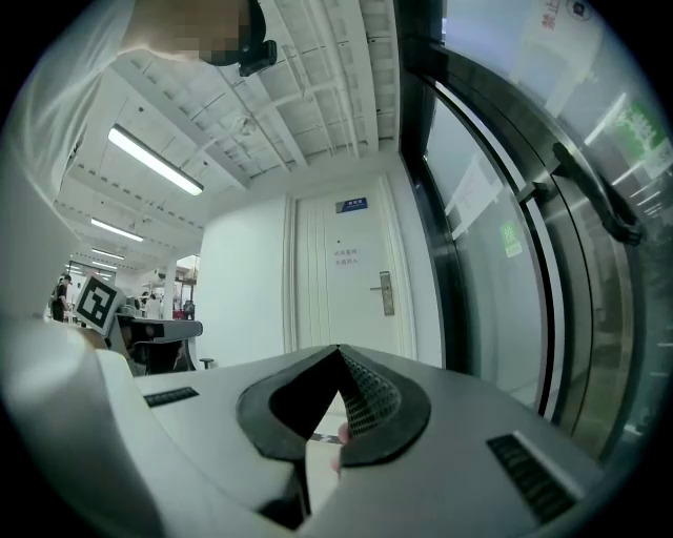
camera-nearest of the spot at pixel column 326, row 158 and the spot at pixel column 430, row 272: spot at pixel column 430, row 272
the spot at pixel column 201, row 358 z distance from camera (cm): 142
distance the spot at pixel column 326, row 158 to the spot at pixel column 430, row 272 (cm): 159
depth reading for the spot at pixel column 375, row 182 (cm): 136
viewer distance to the spot at pixel column 385, row 290 (cm): 117
